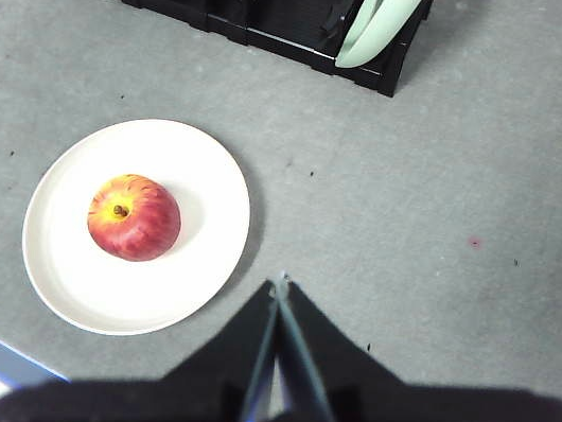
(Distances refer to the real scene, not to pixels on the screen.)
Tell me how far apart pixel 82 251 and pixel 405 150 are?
320 millimetres

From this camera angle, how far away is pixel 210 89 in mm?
501

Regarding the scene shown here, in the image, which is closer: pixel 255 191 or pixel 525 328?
pixel 525 328

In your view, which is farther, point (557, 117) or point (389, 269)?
point (557, 117)

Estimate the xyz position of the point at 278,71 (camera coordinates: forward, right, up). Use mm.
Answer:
(505, -3, 149)

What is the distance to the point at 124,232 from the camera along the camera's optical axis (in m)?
0.381

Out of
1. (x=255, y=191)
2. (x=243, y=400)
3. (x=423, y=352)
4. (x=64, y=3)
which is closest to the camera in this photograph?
(x=243, y=400)

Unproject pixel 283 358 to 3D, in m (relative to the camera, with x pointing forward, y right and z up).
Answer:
(0.113, 0.001, -0.035)

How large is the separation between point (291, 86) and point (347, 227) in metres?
0.165

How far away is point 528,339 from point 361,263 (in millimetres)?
148

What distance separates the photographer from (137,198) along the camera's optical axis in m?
0.389

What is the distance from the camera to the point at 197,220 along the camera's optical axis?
44.9 cm

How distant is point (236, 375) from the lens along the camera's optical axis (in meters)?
0.081

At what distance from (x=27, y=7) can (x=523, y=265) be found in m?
0.595

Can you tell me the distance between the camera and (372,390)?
0.058m

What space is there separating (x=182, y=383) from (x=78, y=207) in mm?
442

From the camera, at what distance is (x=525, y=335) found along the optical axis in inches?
15.72

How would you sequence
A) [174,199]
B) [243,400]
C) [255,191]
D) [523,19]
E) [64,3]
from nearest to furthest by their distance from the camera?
[243,400], [174,199], [255,191], [523,19], [64,3]

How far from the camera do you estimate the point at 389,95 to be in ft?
1.587

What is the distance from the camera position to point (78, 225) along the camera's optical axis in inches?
17.89

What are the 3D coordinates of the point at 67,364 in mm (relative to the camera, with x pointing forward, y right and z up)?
(412, -181, -130)

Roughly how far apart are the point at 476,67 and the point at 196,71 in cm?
29.4
